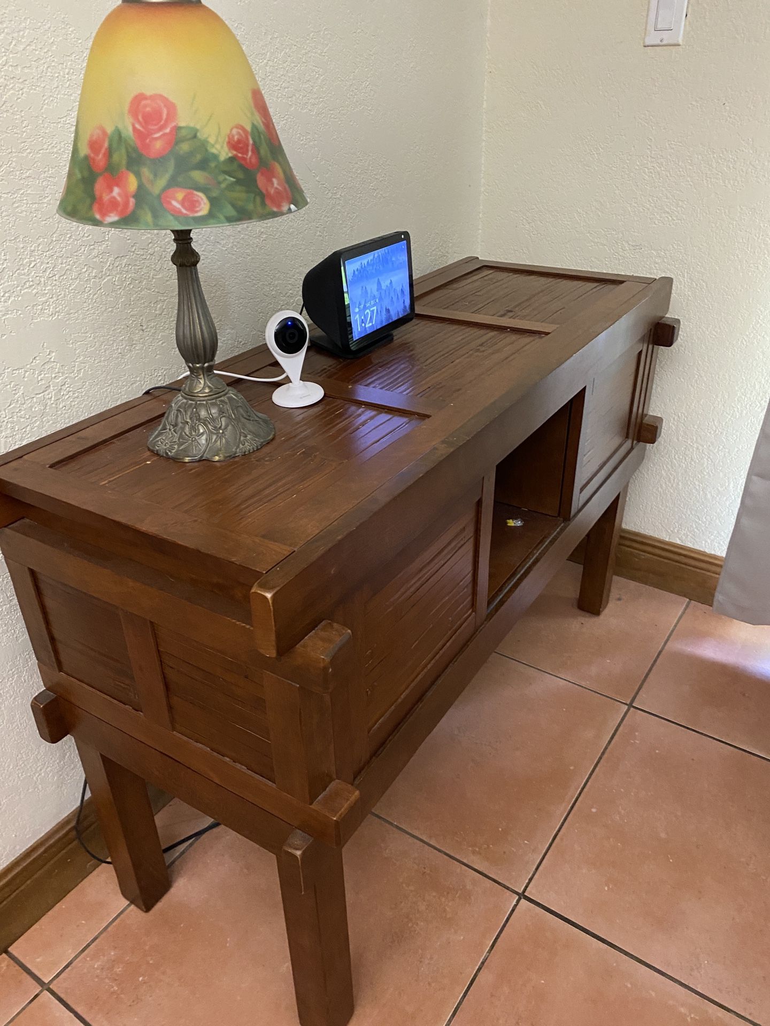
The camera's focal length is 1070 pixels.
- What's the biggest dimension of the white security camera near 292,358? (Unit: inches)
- Approximately 4.1 inches
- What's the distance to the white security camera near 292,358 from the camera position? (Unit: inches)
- Approximately 45.8 inches
